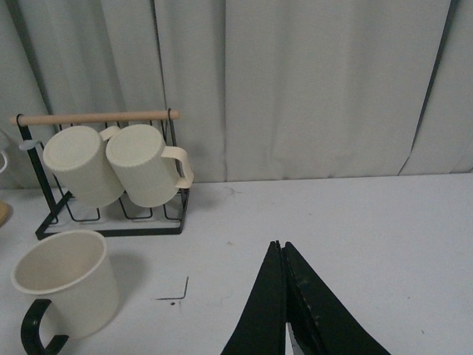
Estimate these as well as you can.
1. Suppose the lens faces south horizontally: is the cup more to the east or west of the image centre?
1: west
2: east
2
2. In a horizontally flipped, selfie-style version of this photo, is the cup on the right or left?
1: right
2: left
1
